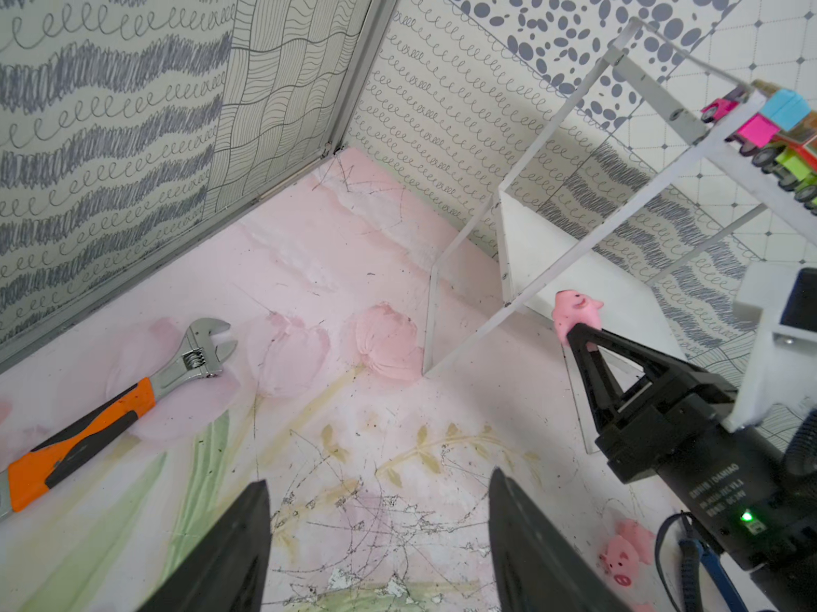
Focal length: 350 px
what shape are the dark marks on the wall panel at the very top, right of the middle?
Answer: they're rounded, like ovals or pebbles.
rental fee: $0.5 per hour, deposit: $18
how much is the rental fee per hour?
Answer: the rental fee is $0.5 per hour.
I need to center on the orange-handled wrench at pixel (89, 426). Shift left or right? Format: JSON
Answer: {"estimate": "left"}
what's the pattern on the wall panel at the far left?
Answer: rows of dark loops and scribbles
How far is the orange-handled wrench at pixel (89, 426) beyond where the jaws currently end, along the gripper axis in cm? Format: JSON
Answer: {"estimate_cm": 12.8}
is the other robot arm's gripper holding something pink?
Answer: yes, it's holding a small pink toy.
